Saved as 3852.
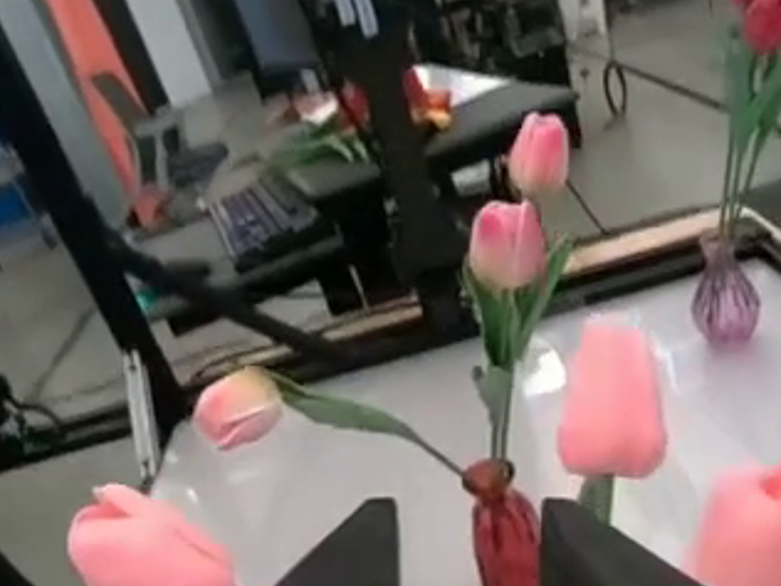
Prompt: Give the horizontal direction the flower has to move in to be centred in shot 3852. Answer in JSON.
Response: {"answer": "left"}

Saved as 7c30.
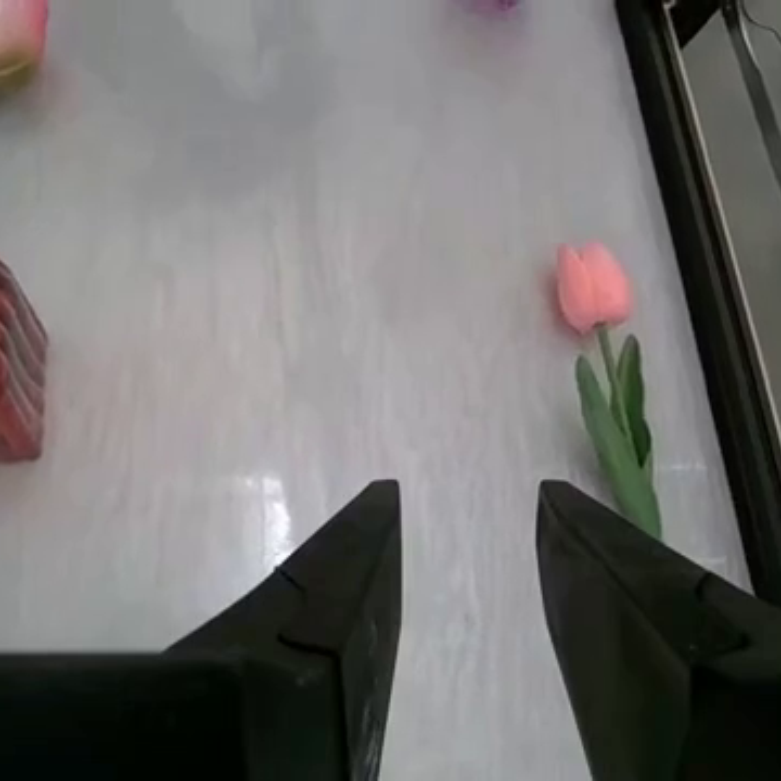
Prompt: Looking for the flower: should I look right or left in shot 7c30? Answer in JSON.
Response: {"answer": "right"}

